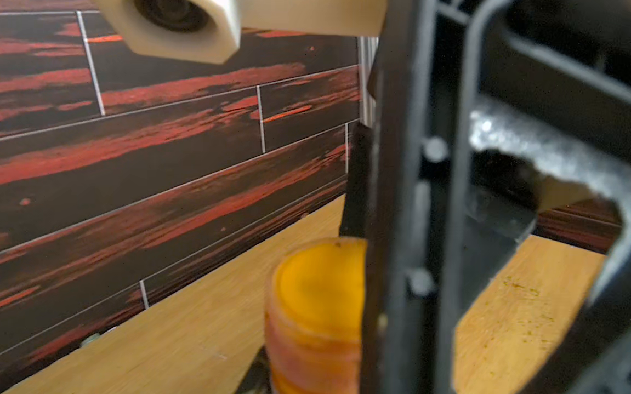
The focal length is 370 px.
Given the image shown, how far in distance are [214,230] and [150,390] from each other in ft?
0.736

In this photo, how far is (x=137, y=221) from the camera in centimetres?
51.1

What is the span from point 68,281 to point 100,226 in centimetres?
6.8

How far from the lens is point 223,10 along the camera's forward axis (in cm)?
8.7

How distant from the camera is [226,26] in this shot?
0.092 metres

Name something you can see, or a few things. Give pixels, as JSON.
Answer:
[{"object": "orange paint jar", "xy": [312, 392]}]

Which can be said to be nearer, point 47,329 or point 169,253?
point 47,329

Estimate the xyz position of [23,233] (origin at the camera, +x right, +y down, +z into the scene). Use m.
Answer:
(-0.313, 0.034, 0.424)

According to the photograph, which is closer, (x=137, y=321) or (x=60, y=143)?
(x=60, y=143)

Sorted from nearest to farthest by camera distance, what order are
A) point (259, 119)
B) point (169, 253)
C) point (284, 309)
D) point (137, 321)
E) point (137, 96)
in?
point (284, 309), point (137, 96), point (137, 321), point (169, 253), point (259, 119)

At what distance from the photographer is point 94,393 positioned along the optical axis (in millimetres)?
432

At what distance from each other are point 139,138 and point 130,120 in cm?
2.5

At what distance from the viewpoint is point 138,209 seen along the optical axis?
0.506 meters

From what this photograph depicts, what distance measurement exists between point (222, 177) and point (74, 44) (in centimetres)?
25.3

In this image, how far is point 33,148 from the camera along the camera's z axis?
1.330ft

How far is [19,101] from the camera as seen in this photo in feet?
1.261

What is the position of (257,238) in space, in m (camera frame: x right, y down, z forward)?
(-0.099, 0.065, 0.672)

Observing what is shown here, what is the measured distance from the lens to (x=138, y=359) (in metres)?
0.467
